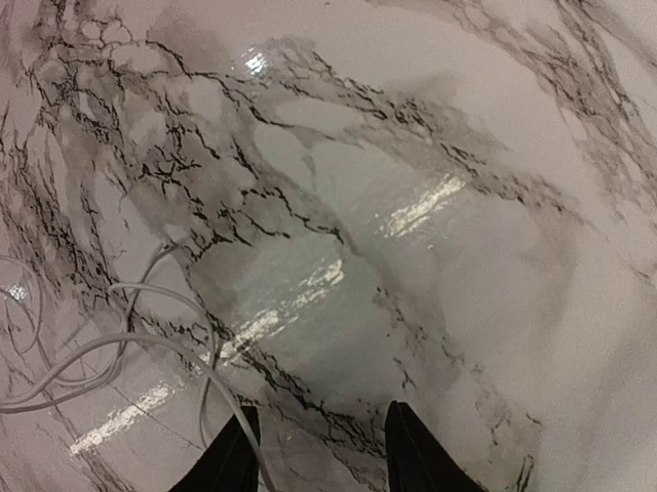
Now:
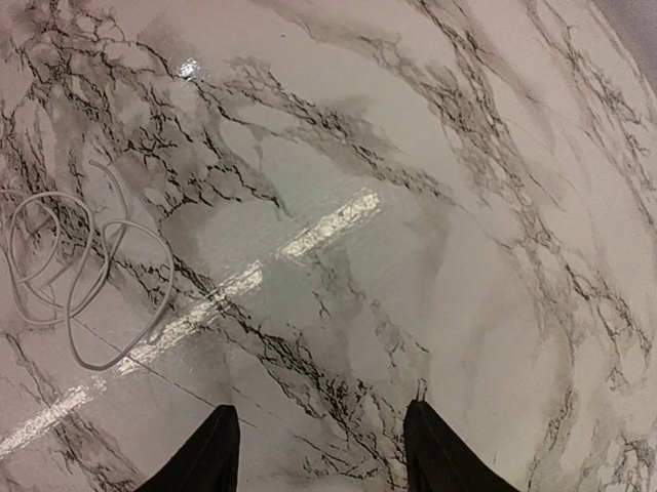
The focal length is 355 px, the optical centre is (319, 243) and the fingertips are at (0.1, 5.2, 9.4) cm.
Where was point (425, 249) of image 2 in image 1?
[546, 290]
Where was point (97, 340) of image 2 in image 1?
[130, 405]
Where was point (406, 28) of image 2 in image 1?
out of view
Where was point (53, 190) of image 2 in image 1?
[68, 230]
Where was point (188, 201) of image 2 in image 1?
[220, 240]
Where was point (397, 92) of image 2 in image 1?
[494, 65]
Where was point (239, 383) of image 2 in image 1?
[298, 465]
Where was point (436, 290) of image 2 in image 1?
[557, 344]
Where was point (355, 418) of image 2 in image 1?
out of view
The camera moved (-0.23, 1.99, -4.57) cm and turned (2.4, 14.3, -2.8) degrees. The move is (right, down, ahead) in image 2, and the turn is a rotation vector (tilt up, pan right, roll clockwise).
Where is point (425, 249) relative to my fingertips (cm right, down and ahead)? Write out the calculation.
Same point in image 1: (546, 290)
Lens distortion: too large to triangulate
Depth ≈ 15.9 cm
Right of the camera ≈ 4.9 cm
Down from the camera ≈ 0.3 cm
From the fingertips = (right, down, depth) - fingertips = (4.9, 0.3, 15.9) - (0.1, 5.2, 9.4) = (4.8, -4.9, 6.5) cm
Would closing now pinch that exact spot? no
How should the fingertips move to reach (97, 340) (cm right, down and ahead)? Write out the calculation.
Same point in image 1: (130, 405)
Lens distortion: noticeable, but triangulation still works here
Without the rotation = (130, 405) rotated by (-2.4, -14.3, 2.8) degrees = (-22, 444)
Shift in x = -22 - 97 = -119 px
Pixels from centre = -22 - 319 = -341 px
Depth = (focal length · move right - pixels from centre · move ahead) / shift = (355 · (-0.23) - (-341) · (-4.57)) / (-119) = (-81.65 - 1558.37) / (-119) = -1640.02 / (-119) = 13.8 cm
Right of the camera ≈ -10.3 cm
Down from the camera ≈ 4.5 cm
From the fingertips = (right, down, depth) - fingertips = (-10.3, 4.5, 13.8) - (0.1, 5.2, 9.4) = (-10.4, -0.7, 4.4) cm
Would closing now pinch that exact spot? no
